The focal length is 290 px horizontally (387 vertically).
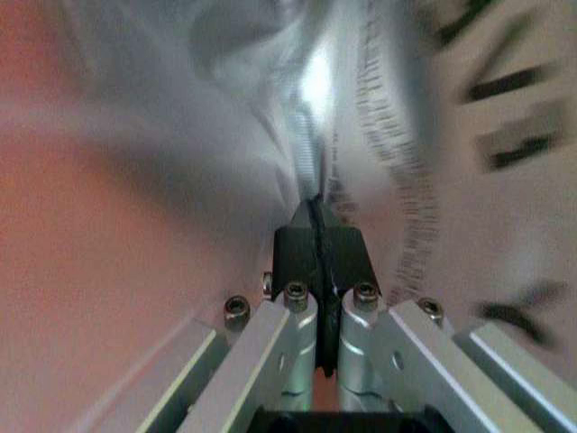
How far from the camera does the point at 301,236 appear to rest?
0.116 metres
